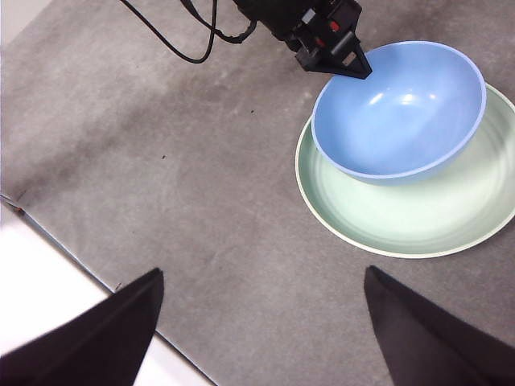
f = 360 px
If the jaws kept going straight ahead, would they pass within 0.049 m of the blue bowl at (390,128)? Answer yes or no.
no
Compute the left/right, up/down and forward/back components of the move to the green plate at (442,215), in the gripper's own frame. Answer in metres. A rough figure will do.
right: 0.15 m, down: 0.06 m, forward: 0.18 m
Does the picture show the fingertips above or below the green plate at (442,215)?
below
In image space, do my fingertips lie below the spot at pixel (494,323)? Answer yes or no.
no
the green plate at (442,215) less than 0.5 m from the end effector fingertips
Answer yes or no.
yes
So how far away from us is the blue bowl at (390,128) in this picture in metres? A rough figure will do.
0.35 m
